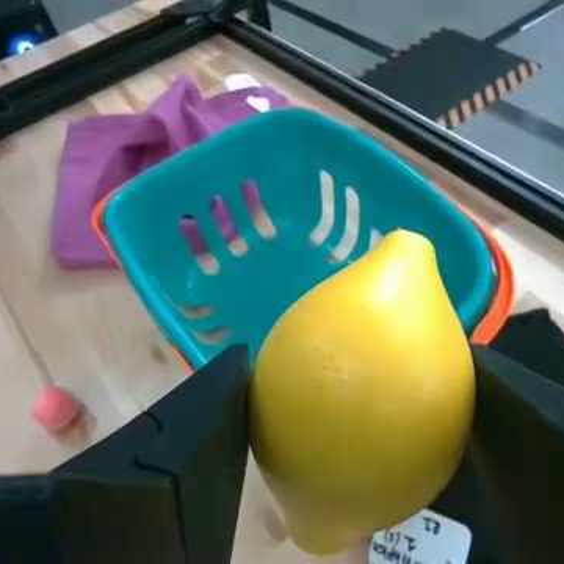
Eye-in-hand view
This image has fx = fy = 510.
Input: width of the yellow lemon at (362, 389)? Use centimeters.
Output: approx. 4.4 centimeters
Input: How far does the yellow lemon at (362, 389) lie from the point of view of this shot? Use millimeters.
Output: approx. 84 millimeters
